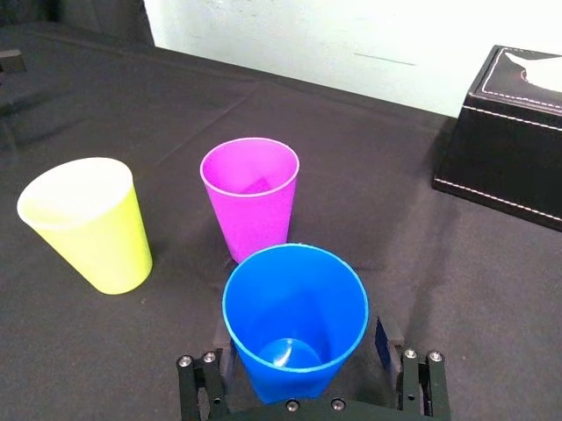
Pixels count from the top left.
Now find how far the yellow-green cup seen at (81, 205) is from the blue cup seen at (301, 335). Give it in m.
roughly 0.172 m
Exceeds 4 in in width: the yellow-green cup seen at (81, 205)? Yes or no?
no
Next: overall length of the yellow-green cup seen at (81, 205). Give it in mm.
roughly 91 mm
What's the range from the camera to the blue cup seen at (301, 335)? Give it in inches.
roughly 8.1 in
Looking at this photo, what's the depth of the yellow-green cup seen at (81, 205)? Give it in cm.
roughly 23.6 cm
